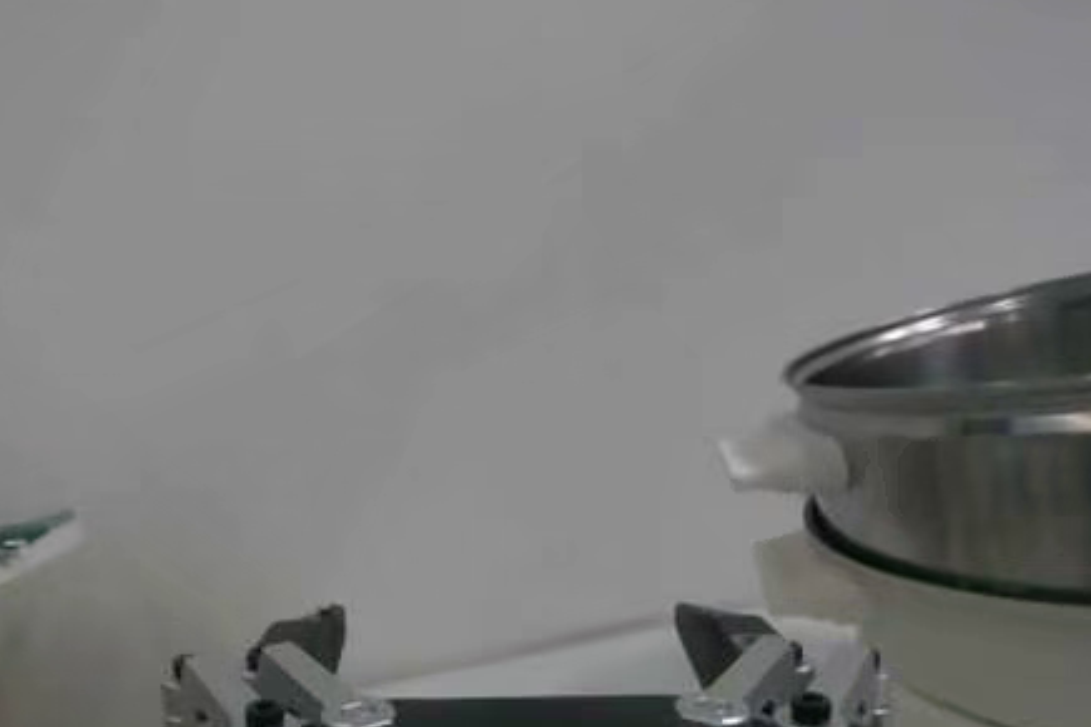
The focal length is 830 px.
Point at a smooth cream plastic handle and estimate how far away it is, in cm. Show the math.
Location: (781, 457)
Edge pixels: (723, 453), (843, 453)
Span in the image = 843 − 723 = 120 px
Actual span ≈ 5.1 cm
Depth = focal length × actual span ÷ span in the image = 830 × 5.1 ÷ 120 = 35.3 cm
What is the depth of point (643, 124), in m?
0.633
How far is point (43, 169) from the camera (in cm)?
68.7
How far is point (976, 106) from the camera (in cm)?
60.5
